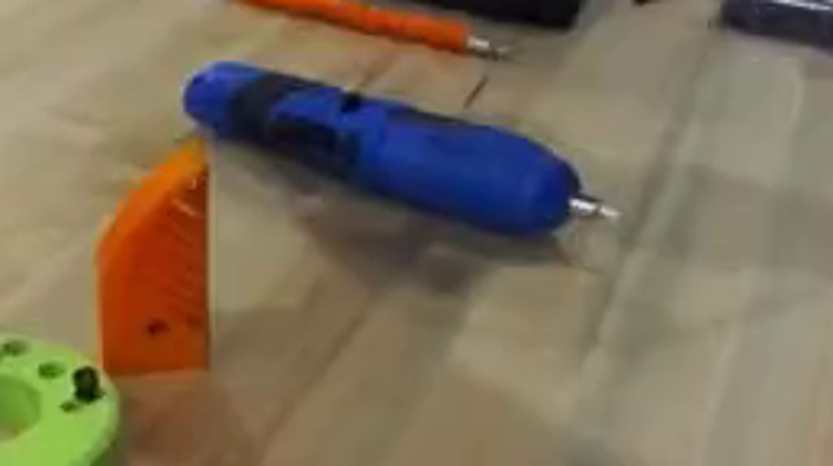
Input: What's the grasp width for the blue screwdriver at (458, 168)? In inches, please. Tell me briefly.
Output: About 1.7 in, judging by the image.
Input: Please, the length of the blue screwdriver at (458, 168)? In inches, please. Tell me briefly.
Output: 8.8 in, roughly.
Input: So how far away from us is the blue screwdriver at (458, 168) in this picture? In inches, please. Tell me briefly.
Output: Maybe 21.3 in.
